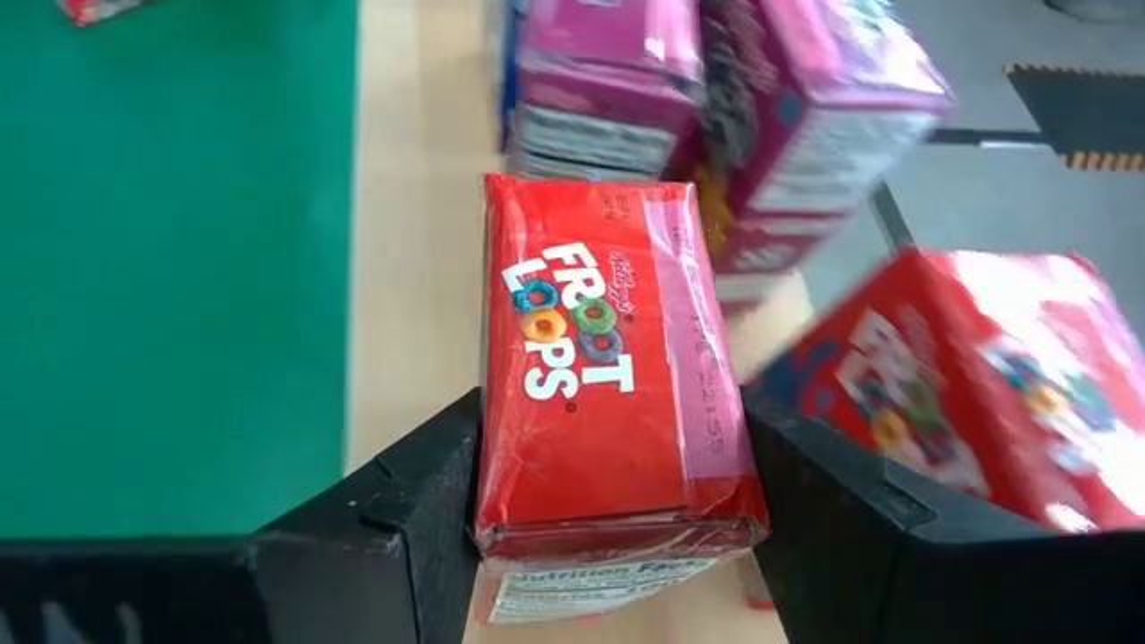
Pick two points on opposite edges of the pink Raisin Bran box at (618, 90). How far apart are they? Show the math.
Real span ≈ 4.2 cm
Edges: (519, 90), (702, 90)
Span in the image = 702 − 519 = 183 px
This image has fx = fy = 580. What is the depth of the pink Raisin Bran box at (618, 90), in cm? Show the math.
Depth = focal length × real span ÷ span in the image = 580 × 4.2 ÷ 183 = 13.3 cm
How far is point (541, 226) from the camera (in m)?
0.108
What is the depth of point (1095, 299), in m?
0.119
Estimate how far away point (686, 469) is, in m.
0.088
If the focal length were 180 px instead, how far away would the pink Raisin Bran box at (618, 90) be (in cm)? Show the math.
Depth = focal length × real span ÷ span in the image = 180 × 4.2 ÷ 183 = 4.1 cm
